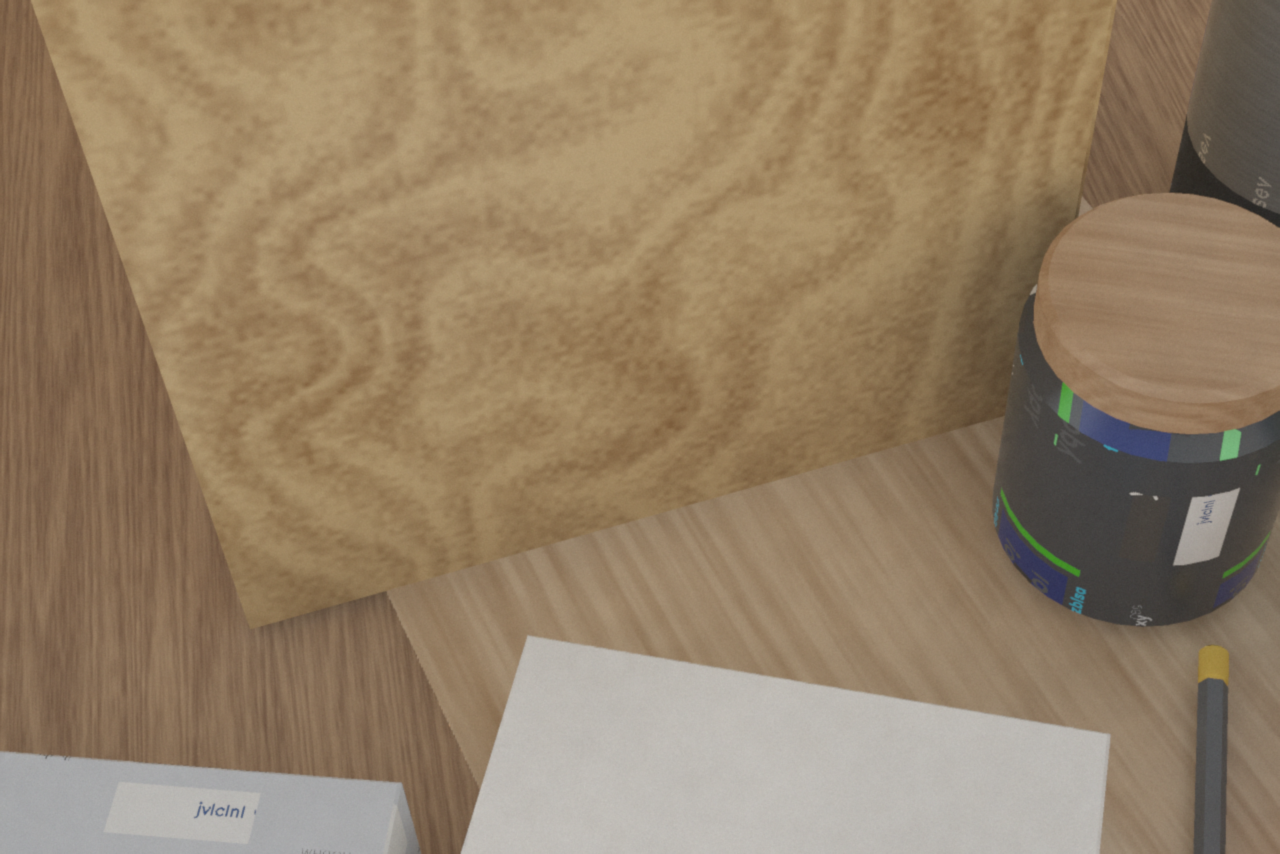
<question>What's the depth to the jar at (1145, 411) in mm? Leave out the unit.</question>
<answer>458</answer>
<question>Measure the straight-line distance from the spot at pixel (1156, 561) to the jar at (1145, 411). Answer in mm. Leave out the unit.</question>
<answer>53</answer>
<question>I'd like to know the distance between the spot at pixel (1271, 470) and the spot at pixel (348, 486). Answer in mm. Leave out the unit.</question>
<answer>222</answer>
<question>Work out how far the spot at pixel (1163, 474) is from the camera's viewpoint. Answer in mm. Leave out the unit.</question>
<answer>468</answer>
<question>Where along the depth axis is the spot at pixel (1156, 561), counting from the camera in mm? Leave out the unit.</question>
<answer>495</answer>
<question>Measure how far the spot at pixel (1163, 474) and the spot at pixel (620, 287) are from each other. Answer in mm. Leave out the unit.</question>
<answer>133</answer>
